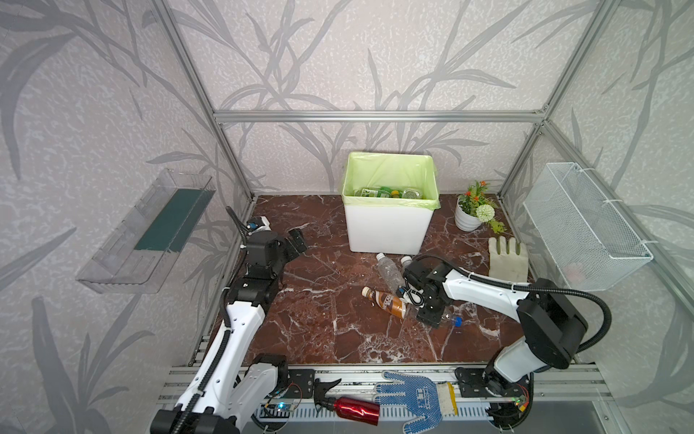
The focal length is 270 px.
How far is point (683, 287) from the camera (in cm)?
54.8
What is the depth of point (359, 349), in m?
0.81
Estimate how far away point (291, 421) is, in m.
0.70
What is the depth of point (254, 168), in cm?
116.9
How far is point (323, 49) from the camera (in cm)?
82.8
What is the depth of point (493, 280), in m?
0.55
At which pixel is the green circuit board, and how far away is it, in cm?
(267, 410), 72.3 cm
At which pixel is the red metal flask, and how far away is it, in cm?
(368, 412), 66.9 cm
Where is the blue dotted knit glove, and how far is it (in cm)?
(421, 395), 72.6 cm
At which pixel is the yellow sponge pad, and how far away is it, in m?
(446, 392), 0.730 m
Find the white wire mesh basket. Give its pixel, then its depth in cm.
(591, 252), 78.1 cm
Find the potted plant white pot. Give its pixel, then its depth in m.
(474, 208), 1.004 m
